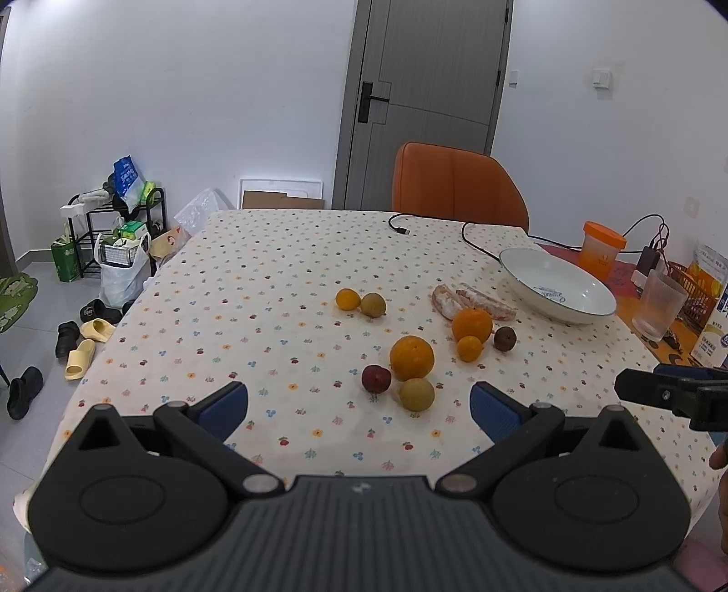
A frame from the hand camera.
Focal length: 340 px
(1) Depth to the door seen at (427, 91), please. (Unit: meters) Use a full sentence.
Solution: From where the picture was taken, the door seen at (427, 91) is about 1.596 m away.
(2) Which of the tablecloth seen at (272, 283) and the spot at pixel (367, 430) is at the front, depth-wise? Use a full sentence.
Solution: Of the tablecloth seen at (272, 283) and the spot at pixel (367, 430), the one in front from the camera's view is the spot at pixel (367, 430).
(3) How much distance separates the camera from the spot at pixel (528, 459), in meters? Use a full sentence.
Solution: Along the camera's viewing axis, the spot at pixel (528, 459) is 0.068 m out.
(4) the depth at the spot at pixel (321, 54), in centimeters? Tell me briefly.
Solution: The spot at pixel (321, 54) sits 143.5 cm from the camera.
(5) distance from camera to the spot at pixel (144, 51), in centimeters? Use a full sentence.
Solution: In this image, the depth of the spot at pixel (144, 51) is roughly 120.2 cm.
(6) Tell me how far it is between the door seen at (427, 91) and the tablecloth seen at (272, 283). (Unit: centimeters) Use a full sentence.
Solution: distance from the door seen at (427, 91) to the tablecloth seen at (272, 283) is roughly 172.1 cm
